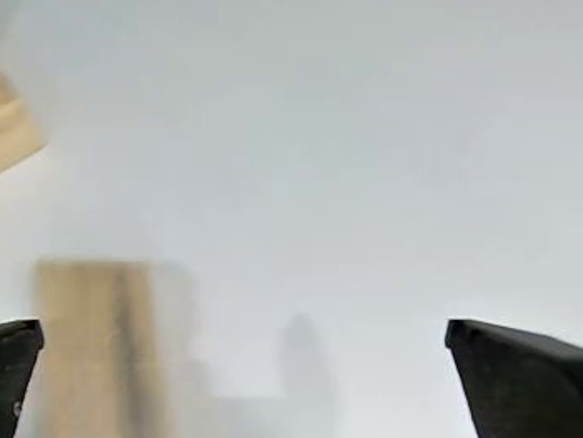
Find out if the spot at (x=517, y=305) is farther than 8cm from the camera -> yes
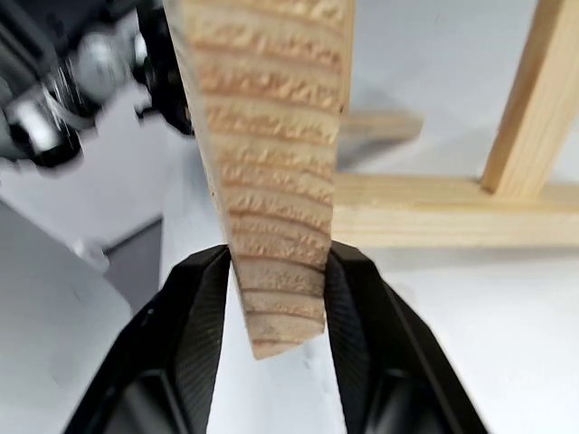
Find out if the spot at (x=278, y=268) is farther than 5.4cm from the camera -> yes
